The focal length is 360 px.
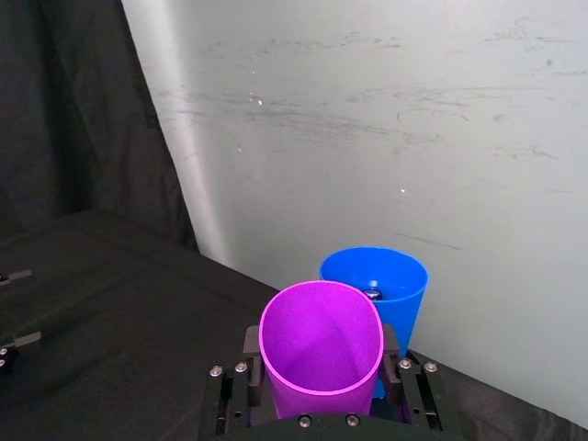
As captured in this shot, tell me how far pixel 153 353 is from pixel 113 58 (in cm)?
65.6

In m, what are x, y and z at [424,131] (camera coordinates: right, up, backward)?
(0.209, 0.142, -0.573)

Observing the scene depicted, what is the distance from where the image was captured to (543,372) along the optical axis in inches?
24.66

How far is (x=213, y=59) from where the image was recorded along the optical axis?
2.590 ft

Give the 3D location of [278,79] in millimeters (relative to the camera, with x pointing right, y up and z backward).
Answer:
(-28, 277, -705)

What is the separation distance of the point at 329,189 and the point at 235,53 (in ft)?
1.120

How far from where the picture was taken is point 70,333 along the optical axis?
0.448m

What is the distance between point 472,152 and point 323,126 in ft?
0.881

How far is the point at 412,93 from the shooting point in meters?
0.561

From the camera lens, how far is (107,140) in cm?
82.3

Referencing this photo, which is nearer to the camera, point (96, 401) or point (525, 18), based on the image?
point (96, 401)

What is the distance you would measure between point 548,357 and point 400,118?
18.81 inches

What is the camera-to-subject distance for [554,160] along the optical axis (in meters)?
0.483

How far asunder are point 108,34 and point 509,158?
793 millimetres

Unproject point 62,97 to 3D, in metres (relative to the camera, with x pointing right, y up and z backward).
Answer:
(-0.466, 0.250, -0.725)

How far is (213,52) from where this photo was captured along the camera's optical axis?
78.0 cm

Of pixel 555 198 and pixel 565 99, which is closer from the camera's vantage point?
pixel 565 99

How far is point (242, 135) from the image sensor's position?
83.5 cm

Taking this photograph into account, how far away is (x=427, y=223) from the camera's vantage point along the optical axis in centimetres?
64.0

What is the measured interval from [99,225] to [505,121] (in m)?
0.730

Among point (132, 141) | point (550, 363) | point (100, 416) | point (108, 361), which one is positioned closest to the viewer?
point (100, 416)

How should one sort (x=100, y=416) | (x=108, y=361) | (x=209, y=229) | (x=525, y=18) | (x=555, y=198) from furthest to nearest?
(x=209, y=229) > (x=555, y=198) > (x=525, y=18) > (x=108, y=361) > (x=100, y=416)

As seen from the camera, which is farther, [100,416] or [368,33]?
[368,33]
